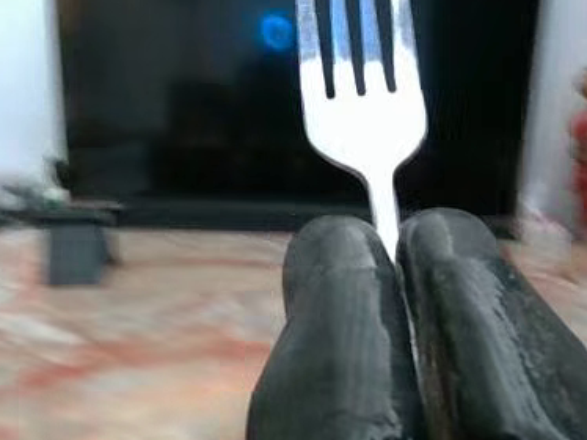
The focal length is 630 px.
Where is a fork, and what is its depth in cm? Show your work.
Location: (368, 132)
Endpoints: (302, 95), (418, 81)
Apparent span = √((418 − 302)² + (95 − 81)²) = 117 px
Physical span ≈ 2.4 cm
Distance = focal length × physical span / apparent span = 630 × 2.4 / 117 = 12.9 cm
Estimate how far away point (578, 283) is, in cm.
76.3
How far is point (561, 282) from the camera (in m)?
0.767
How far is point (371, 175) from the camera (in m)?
0.119
